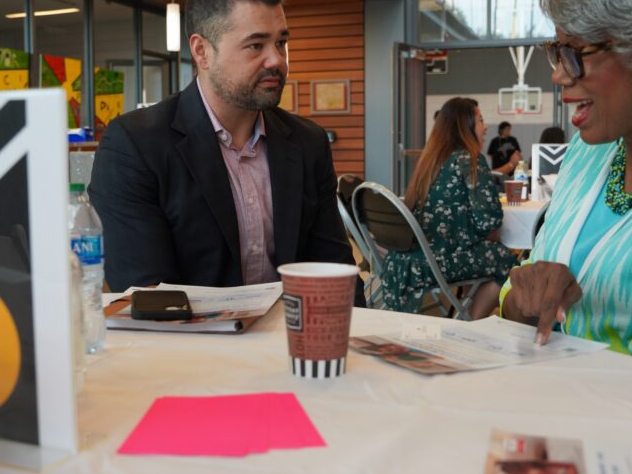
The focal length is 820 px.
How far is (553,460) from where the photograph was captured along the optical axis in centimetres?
74

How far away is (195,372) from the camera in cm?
106

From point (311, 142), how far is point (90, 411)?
1.64 m

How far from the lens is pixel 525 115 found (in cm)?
1518

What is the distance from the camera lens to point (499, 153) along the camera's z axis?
12.0 metres

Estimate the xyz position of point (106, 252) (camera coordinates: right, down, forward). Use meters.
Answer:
(-0.54, 0.04, 2.09)

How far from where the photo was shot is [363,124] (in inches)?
499

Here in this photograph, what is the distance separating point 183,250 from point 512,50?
41.8 feet

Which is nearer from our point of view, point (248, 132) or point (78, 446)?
point (78, 446)

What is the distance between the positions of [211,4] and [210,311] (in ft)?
4.70

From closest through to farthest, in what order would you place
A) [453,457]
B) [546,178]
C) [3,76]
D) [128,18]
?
[453,457] < [546,178] < [3,76] < [128,18]

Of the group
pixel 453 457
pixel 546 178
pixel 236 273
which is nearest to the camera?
pixel 453 457

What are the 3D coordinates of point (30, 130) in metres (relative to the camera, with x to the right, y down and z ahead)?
(-0.25, -0.09, 0.70)

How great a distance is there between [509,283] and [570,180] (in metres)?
0.39

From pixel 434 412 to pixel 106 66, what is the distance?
10622 millimetres

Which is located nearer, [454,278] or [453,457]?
[453,457]

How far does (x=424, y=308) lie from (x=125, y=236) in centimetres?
282

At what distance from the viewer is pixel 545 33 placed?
1178 centimetres

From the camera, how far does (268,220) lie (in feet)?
7.56

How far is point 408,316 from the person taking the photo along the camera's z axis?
1433 mm

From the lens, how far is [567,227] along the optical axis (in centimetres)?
165

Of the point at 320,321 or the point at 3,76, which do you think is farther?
the point at 3,76

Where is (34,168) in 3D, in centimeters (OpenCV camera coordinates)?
(-24, -6, 70)
